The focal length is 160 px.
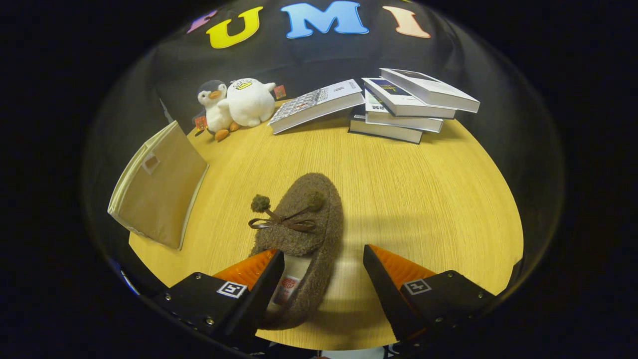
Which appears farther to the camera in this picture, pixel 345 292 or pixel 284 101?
pixel 284 101

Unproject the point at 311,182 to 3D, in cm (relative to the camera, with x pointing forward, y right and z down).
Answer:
(21.3, -1.5, -0.6)

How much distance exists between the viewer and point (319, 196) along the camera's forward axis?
19.1 cm

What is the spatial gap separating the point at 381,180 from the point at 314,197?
13.3 centimetres

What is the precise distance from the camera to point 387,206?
0.233m

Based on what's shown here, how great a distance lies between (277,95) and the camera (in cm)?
45.8

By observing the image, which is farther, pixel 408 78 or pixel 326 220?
pixel 408 78

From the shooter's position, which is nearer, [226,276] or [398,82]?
[226,276]

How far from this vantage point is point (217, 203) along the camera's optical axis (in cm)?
29.0

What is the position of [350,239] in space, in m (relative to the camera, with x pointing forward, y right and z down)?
(0.214, 0.038, 0.084)

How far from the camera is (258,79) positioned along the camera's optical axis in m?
0.574

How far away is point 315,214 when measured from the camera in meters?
0.182

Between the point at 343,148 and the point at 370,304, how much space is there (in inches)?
12.36

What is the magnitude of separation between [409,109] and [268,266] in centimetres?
33.8

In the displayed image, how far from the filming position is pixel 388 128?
305 millimetres

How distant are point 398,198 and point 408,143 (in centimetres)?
15.8

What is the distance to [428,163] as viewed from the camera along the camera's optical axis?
0.266 m
